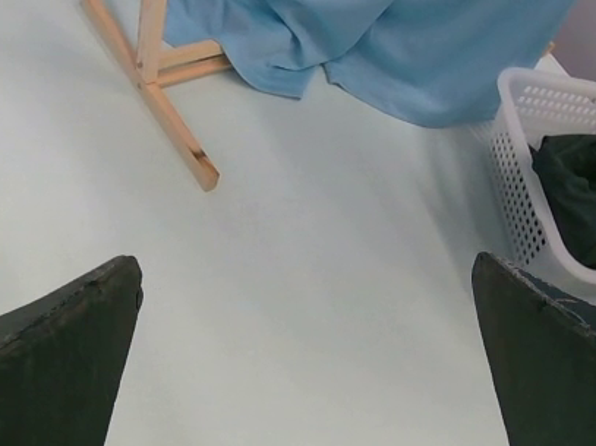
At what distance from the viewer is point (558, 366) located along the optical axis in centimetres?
9.8

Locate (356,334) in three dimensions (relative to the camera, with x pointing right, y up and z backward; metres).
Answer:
(0.053, -0.101, -0.522)

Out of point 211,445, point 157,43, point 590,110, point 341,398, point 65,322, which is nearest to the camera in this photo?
point 65,322

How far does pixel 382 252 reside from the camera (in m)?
0.58

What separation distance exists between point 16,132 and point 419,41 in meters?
0.42

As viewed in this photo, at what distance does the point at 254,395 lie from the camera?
469 mm

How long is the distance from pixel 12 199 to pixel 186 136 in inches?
6.41

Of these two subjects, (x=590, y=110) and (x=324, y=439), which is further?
(x=590, y=110)

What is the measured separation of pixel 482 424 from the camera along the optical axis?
0.51m

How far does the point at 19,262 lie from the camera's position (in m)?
0.47

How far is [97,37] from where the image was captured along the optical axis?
0.61 m

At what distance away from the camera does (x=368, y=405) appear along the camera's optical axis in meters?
0.49

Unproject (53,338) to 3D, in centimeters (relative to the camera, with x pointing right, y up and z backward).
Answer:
(-4.3, -2.0, -10.2)

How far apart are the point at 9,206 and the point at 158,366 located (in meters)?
0.19

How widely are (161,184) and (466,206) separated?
334 millimetres

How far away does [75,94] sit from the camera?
0.57 m

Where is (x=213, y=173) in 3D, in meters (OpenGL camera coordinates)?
(-0.080, 0.047, -0.542)

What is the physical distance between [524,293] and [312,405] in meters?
0.39

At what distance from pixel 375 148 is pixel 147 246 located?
281 millimetres

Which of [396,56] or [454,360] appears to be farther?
[396,56]

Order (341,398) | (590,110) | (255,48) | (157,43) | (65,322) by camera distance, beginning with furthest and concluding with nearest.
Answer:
(590,110) > (255,48) > (157,43) > (341,398) > (65,322)

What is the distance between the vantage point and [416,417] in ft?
1.64

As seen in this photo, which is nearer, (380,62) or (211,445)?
(211,445)
